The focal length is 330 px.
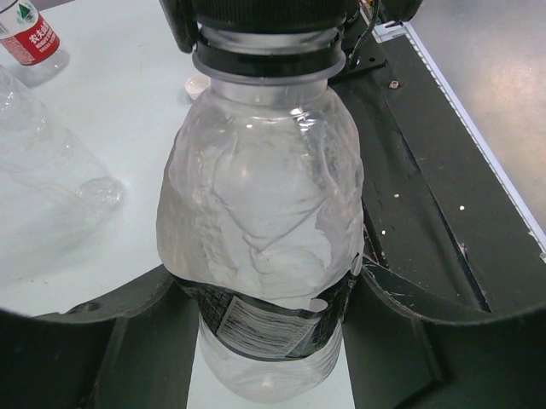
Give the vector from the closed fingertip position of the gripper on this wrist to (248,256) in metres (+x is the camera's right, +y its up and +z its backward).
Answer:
(-0.005, 0.006, 0.068)

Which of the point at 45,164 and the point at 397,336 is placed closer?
the point at 397,336

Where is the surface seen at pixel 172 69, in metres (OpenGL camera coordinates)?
(-0.134, 0.178, -0.429)

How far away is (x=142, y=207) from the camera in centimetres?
34.4

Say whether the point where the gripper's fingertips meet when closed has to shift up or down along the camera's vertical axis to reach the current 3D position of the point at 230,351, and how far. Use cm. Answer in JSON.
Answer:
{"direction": "down", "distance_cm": 2.8}

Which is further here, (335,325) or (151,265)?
(151,265)

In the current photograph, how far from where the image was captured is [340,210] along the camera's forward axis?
8.3 centimetres

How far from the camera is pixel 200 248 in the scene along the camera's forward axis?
0.08 m

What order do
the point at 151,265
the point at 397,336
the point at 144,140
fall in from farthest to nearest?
the point at 144,140
the point at 151,265
the point at 397,336

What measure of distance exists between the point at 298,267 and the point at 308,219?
13mm

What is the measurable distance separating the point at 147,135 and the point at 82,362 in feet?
1.21

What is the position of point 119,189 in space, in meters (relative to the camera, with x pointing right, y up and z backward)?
(-0.169, 0.019, -0.358)

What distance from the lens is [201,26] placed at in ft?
0.23

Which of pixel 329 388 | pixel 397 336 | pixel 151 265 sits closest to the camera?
pixel 397 336

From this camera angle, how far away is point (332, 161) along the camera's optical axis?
8.0 centimetres

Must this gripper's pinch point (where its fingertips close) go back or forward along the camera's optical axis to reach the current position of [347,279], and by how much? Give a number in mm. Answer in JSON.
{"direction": "back", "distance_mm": 51}

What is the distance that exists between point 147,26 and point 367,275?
518mm

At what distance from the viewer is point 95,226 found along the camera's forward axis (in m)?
0.34

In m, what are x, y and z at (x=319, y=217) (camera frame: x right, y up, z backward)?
(0.011, -0.003, -0.081)

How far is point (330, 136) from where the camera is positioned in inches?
3.11

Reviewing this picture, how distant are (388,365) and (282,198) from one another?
45 millimetres

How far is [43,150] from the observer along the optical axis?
0.840 ft

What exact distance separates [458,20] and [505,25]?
0.160 ft

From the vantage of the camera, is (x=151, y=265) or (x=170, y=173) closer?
(x=170, y=173)

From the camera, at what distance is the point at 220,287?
0.09 m

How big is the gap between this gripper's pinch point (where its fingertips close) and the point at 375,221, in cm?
17.2

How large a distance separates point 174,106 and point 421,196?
29.4 centimetres
